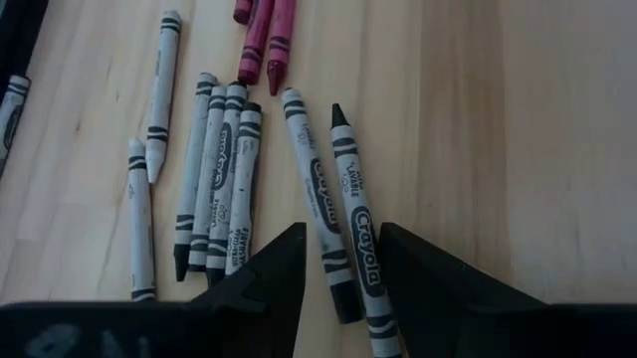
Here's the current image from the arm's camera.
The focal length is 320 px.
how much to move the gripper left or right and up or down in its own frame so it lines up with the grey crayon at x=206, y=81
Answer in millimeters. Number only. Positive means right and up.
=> [-61, 49]
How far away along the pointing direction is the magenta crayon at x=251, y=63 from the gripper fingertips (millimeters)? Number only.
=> 51
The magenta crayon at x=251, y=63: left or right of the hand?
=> left
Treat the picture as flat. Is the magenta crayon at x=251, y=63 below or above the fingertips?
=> above
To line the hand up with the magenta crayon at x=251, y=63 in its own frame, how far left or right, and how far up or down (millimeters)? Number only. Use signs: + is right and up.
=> [-40, 56]
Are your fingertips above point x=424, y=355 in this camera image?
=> yes
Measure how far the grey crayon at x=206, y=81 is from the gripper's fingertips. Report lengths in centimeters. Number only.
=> 9.5
